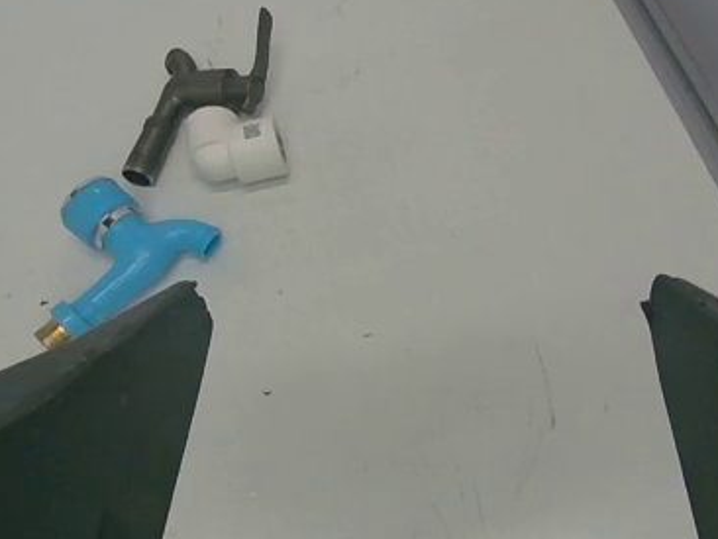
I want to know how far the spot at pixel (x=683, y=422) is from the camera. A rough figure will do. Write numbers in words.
five inches
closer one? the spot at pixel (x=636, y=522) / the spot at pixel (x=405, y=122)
the spot at pixel (x=636, y=522)
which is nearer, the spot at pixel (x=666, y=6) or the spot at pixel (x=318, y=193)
the spot at pixel (x=318, y=193)
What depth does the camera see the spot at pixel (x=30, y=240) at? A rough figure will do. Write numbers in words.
nineteen inches
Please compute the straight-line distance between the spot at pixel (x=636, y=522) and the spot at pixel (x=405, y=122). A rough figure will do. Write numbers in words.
eleven inches
